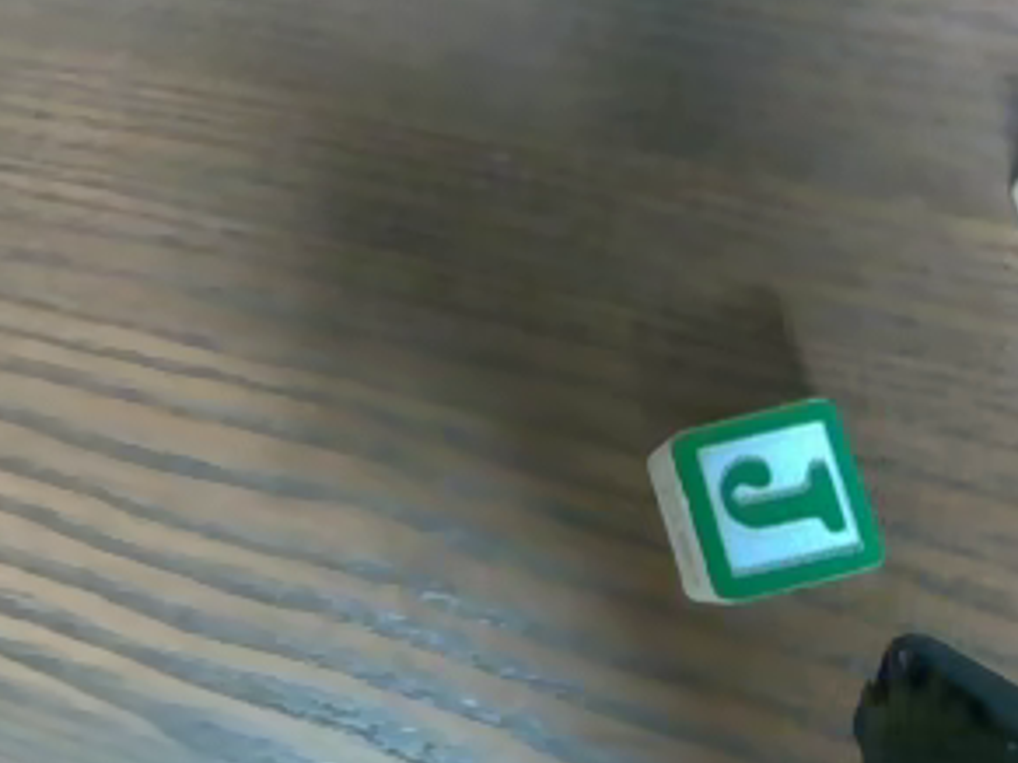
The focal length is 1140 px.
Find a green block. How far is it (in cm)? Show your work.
Pixel: (757, 477)
Edge pixels: (741, 419), (787, 588)
Span in the image = √((787 − 741)² + (588 − 419)²) = 175 px
True span ≈ 2.9 cm
Depth = focal length × true span / span in the image = 1140 × 2.9 / 175 = 18.9 cm
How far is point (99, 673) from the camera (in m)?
0.234
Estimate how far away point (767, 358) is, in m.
0.231
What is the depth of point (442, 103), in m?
0.253
